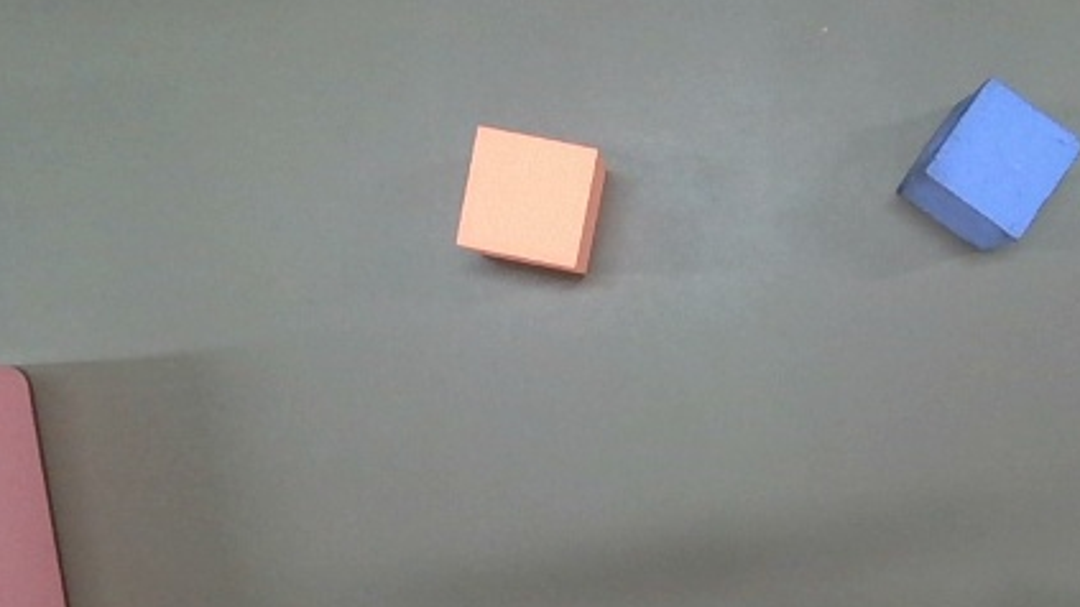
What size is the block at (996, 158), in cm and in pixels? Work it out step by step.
Real span ≈ 7.4 cm
Edges: (947, 229), (1032, 108)
Span in the image = √((1032 − 947)² + (229 − 108)²) = 148 px
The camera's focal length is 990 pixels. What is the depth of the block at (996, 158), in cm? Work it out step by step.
Distance = focal length × real span ÷ span in the image = 990 × 7.4 ÷ 148 = 49.5 cm
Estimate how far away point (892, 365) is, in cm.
55.2
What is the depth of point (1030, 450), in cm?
55.7
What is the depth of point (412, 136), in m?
0.54
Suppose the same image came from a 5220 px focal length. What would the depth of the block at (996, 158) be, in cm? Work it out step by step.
Distance = focal length × real span ÷ span in the image = 5220 × 7.4 ÷ 148 = 261.0 cm
